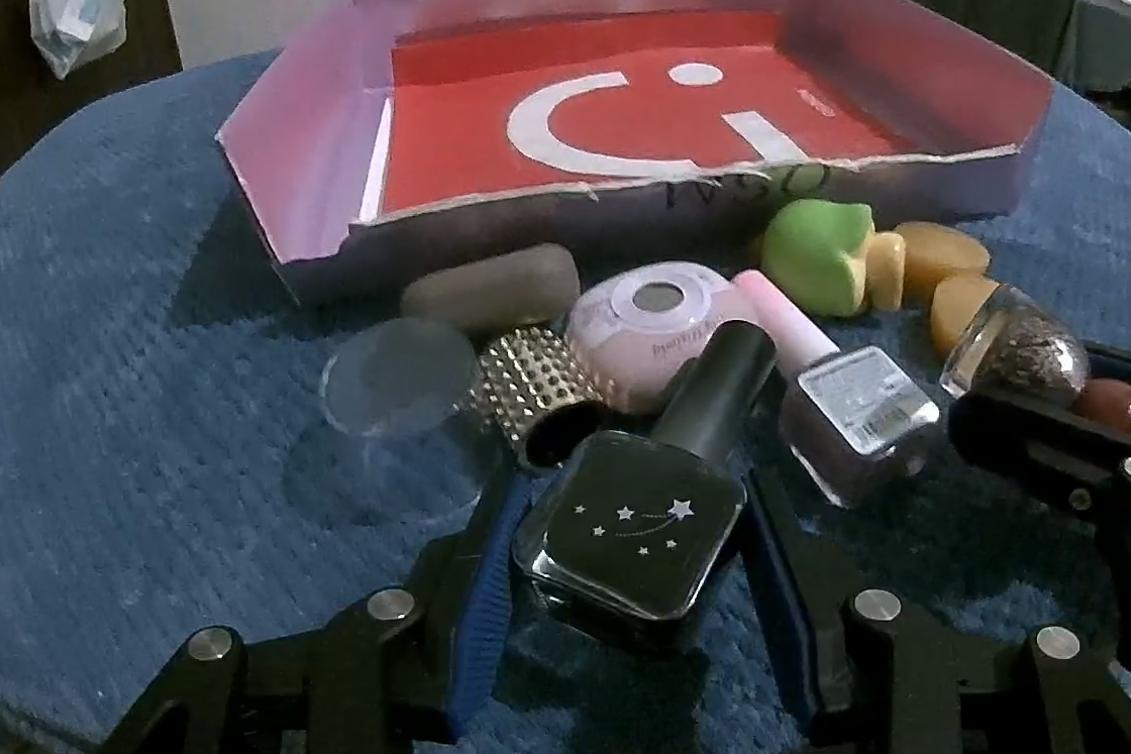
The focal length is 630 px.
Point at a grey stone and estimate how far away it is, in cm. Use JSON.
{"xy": [490, 289], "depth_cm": 15.8}
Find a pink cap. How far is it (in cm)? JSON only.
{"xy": [787, 320], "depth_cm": 17.4}
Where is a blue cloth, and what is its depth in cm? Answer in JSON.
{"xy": [131, 410], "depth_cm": 16.0}
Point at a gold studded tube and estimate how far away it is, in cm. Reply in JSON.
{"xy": [535, 385], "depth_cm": 14.8}
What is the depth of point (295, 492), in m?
0.146
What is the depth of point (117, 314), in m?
0.195
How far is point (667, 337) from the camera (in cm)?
15.8
